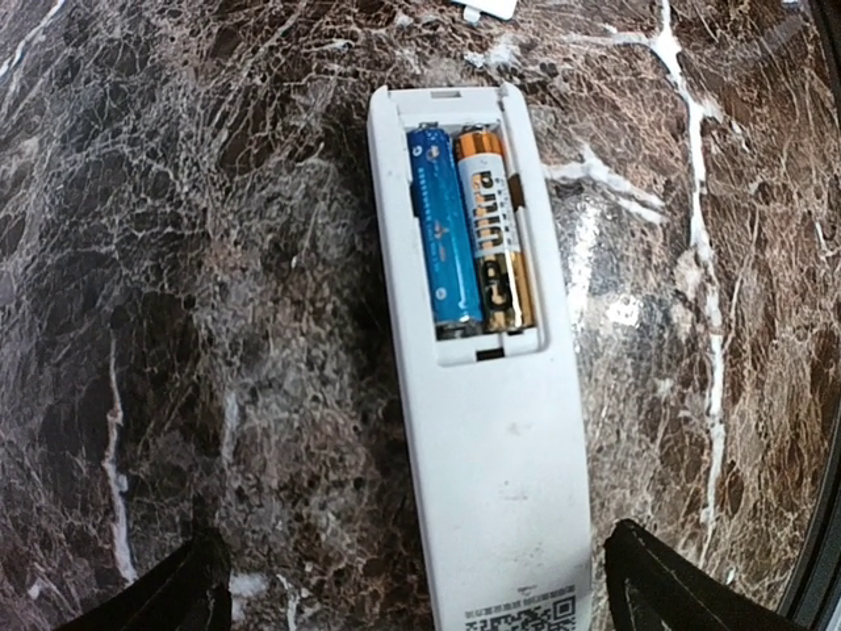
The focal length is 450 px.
Q: How much reach is still needed along the approach axis to get level with the blue battery near 436,187? Roughly is fine.
A: 3 centimetres
Q: lateral/vertical alignment correction for the QR label near 547,611
1: 3 centimetres right and 0 centimetres down
2: 3 centimetres left and 0 centimetres down
A: 1
Q: Move the jaws to point at the blue battery near 436,187: how far each way?
1: 0 centimetres right and 7 centimetres down
2: 0 centimetres right and 7 centimetres up
A: 2
Q: What's the distance to the QR label near 547,611 from the camera position?
1: 16 centimetres
2: 8 centimetres
A: 2
